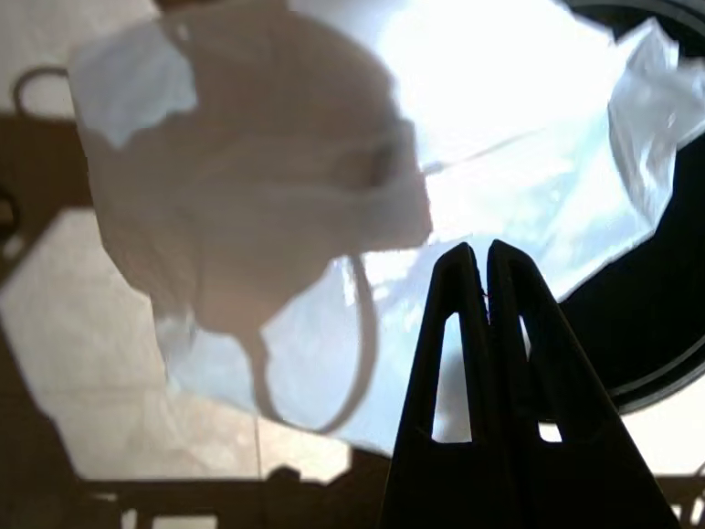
- the depth at point (62, 133)?
1. 80.0 cm
2. 168.6 cm
3. 55.1 cm
4. 116.1 cm
- 3. 55.1 cm
- Tell me the distance from the camera to point (36, 58).
1. 53.5 cm
2. 31.8 cm
3. 90.0 cm
4. 151.4 cm
- 1. 53.5 cm
- How far off is point (167, 472) from whoever took this picture?
1. 65.0 cm
2. 96.8 cm
3. 144.4 cm
- 1. 65.0 cm
- Would you say point (286, 470) lies more than 100 cm from where the camera is?
1. Yes
2. No
- 2. No
